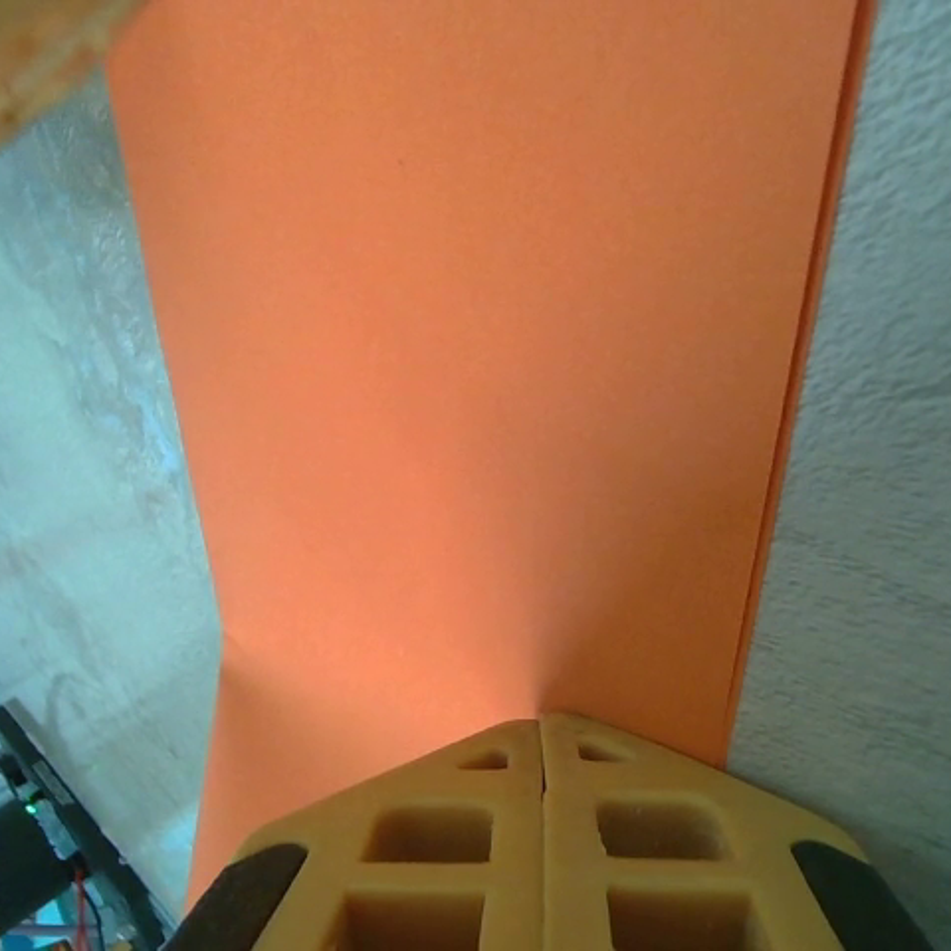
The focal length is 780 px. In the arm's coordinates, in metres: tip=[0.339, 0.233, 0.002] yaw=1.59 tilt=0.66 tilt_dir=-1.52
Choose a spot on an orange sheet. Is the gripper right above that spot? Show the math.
Orange sheet: pixel (484, 252)
Spot straight below the gripper: (553, 752)
Offset right in the image ≈ -0.006 m
Offset up in the image ≈ 0.059 m
Image right, in the arm's axes = (cos(yaw), sin(yaw)) = (cos(1.59), sin(1.59)) = (-0.019, 1.000)
Image up, in the arm's axes = (-sin(yaw), cos(yaw)) = (-1.000, -0.019)
Move = offset right * image right + offset up * image up = -0.006 * (-0.019, 1.000) + 0.059 * (-1.000, -0.019) = (-0.059, -0.007) m
Target = tip + move = (0.339, 0.233) + (-0.059, -0.007) = (0.280, 0.226) m
Length of the move = sqrt((-0.059)^2 + (-0.007)^2) = 0.059 m
Lined up (within 0.02 m)? 0.059 >= 0.02, so no
